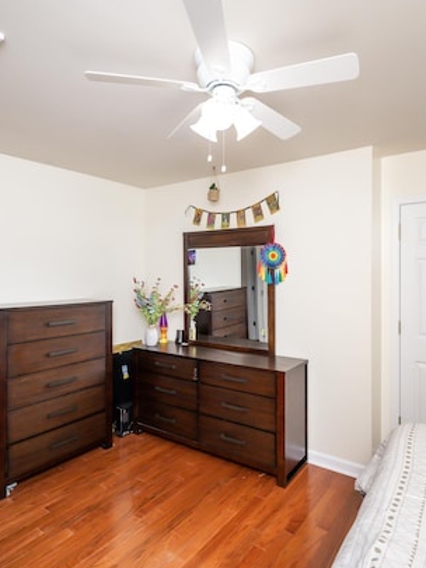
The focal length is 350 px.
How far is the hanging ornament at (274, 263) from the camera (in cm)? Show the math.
Opposite edges: (272, 242), (272, 285)
Physical size ≈ 36.2 cm
Size in pixels = 285 - 242 = 43 px
Depth = focal length · physical size / size in pixels = 350 · 36.2 / 43 = 294.7 cm
